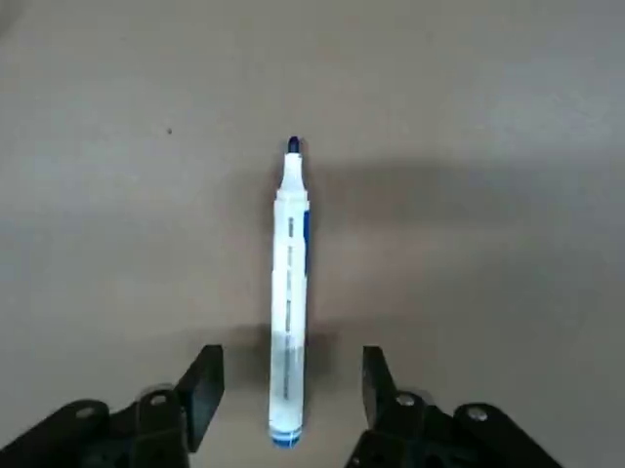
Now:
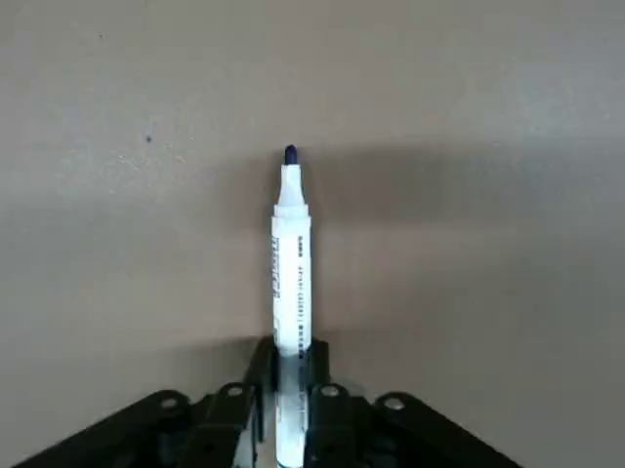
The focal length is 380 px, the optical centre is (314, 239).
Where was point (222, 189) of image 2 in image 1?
[227, 190]
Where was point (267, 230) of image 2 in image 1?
[269, 224]
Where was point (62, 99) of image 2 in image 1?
[86, 106]
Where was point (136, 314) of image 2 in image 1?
[145, 302]
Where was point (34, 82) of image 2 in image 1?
[62, 90]
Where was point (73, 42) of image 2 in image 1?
[98, 55]
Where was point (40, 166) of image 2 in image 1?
[64, 165]
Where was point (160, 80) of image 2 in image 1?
[174, 90]
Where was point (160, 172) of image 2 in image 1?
[172, 172]
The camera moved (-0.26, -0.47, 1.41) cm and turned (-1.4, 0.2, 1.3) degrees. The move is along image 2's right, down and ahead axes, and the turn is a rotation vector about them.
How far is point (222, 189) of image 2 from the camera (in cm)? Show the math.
Match in image 1: (227, 190)
Lens distortion: small
Corrected for the turn = (227, 190) rotated by (1.4, -0.2, -1.3) degrees = (224, 182)
Parallax in y = 182 - 189 = -7 px, too small to triangulate
Depth ≈ 14.5 cm
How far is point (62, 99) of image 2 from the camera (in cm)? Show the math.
Match in image 1: (86, 106)
Lens distortion: small
Corrected for the turn = (86, 106) rotated by (1.4, -0.2, -1.3) degrees = (79, 100)
Parallax in x = 79 - 62 = 17 px
Pixels from centre = 79 - 314 = -235 px
Depth = (focal length * move right - pixels from centre * move ahead) / parallax = (380 * (-0.26) - (-235) * 1.41) / 17 = (-98.8 - (-331.35)) / 17 = 232.55 / 17 = 13.7 cm
